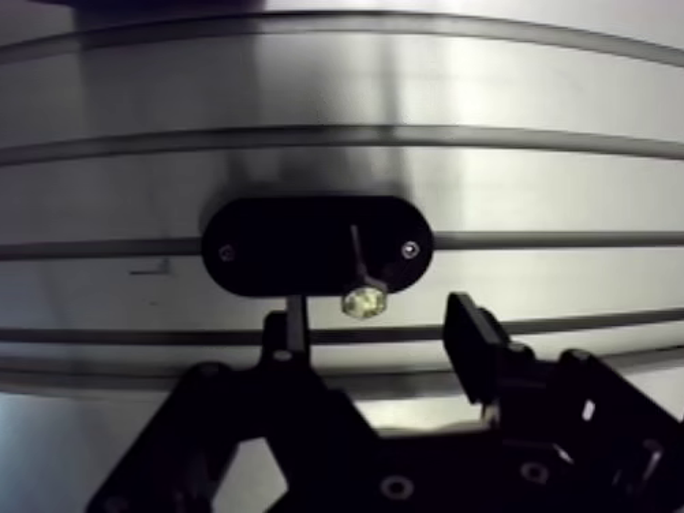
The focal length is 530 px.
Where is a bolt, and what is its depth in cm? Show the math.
Location: (365, 302)
Opposite edges: (343, 301), (387, 301)
Size in pixels = 387 - 343 = 44 px
Physical size ≈ 1.7 cm
Distance = focal length * physical size / size in pixels = 530 * 1.7 / 44 = 20.5 cm
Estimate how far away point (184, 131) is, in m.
0.222
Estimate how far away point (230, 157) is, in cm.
22.6
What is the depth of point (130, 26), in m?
0.204
